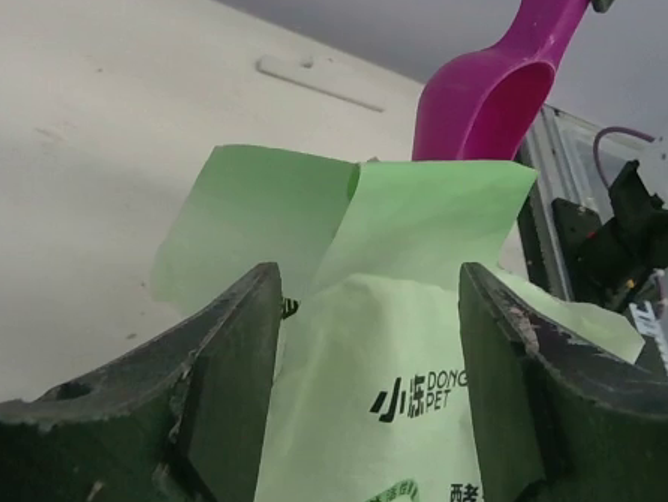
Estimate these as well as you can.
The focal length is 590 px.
How far ahead of the fingertips is the magenta scoop, measured along the gripper's pointing direction?
A. 16.1 cm
B. 9.5 cm
B
Am I, at my fingertips, closer than 5 cm to the pale green bag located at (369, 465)?
A. No
B. Yes
A
How far left/right must the TCP travel to sit in line with the magenta scoop?
A. 4.4 cm to the left
B. 4.4 cm to the right
B
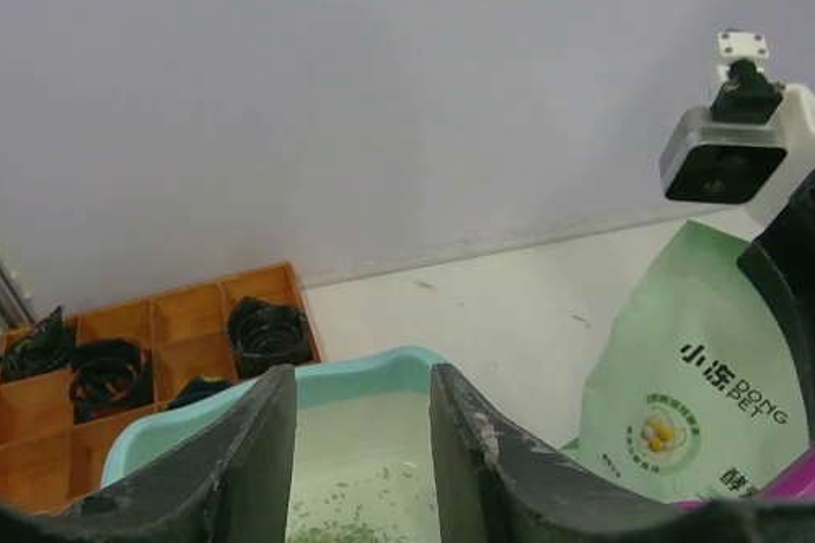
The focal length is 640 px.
How far ahead of the fingertips is the bag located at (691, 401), measured along the gripper's pointing direction?
A. 36.8 cm
B. 10.8 cm
C. 16.3 cm
D. 24.4 cm
B
How far left/right must the TCP travel to sit in line with the bag?
A. 19.4 cm to the left
B. 19.4 cm to the right
B
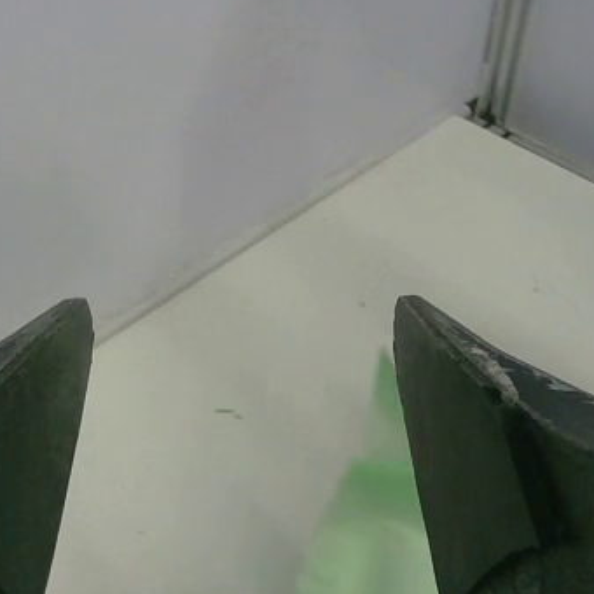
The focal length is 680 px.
How far left/right must the TCP travel to sit in line with the pale green bag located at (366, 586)?
A. 4.5 cm to the left
B. 4.5 cm to the right
B
